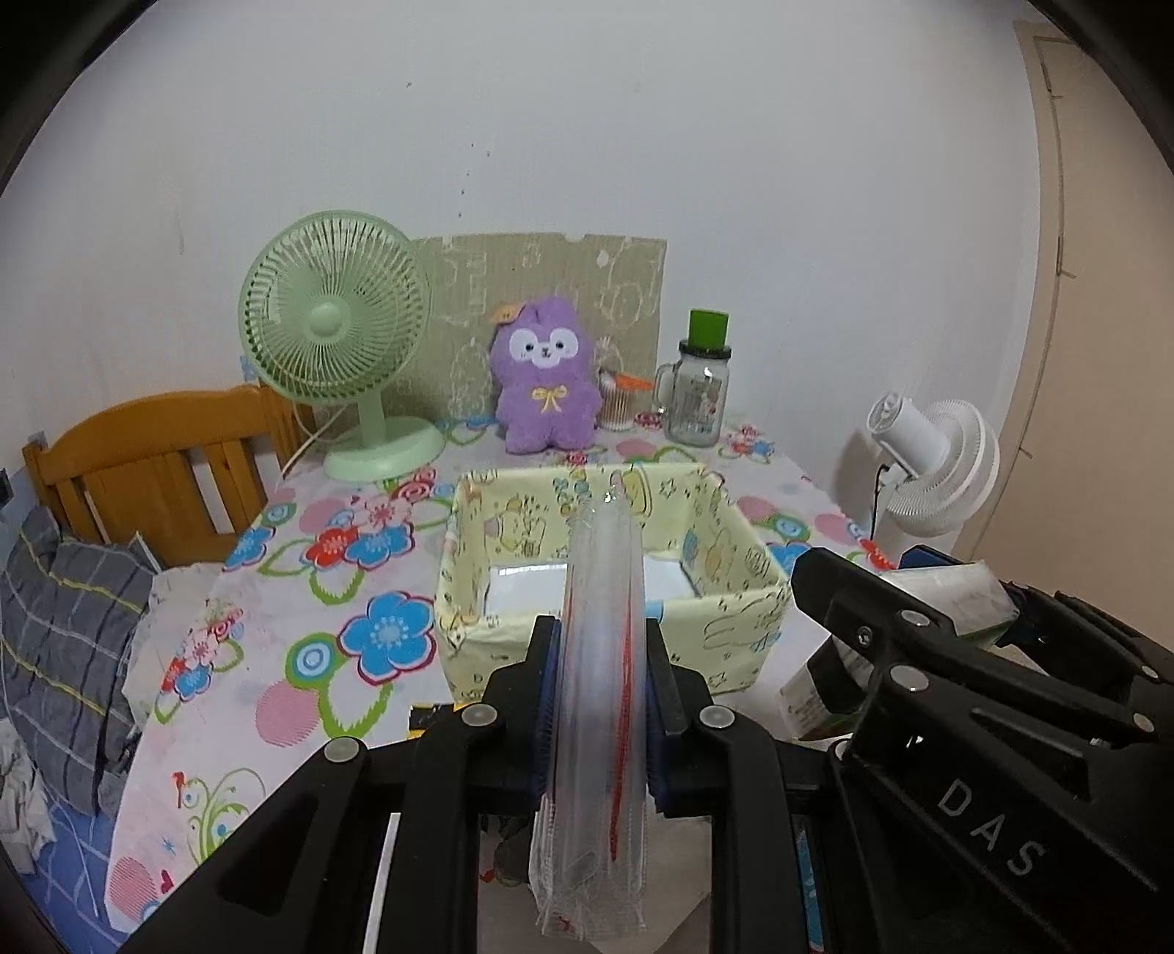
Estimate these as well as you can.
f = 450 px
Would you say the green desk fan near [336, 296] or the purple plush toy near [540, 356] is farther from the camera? purple plush toy
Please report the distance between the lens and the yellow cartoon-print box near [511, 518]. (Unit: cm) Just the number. 34.7
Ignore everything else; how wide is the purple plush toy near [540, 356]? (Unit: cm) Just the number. 12.2
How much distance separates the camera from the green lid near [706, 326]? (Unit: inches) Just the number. 21.0
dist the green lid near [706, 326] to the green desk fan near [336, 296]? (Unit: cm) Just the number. 43.8
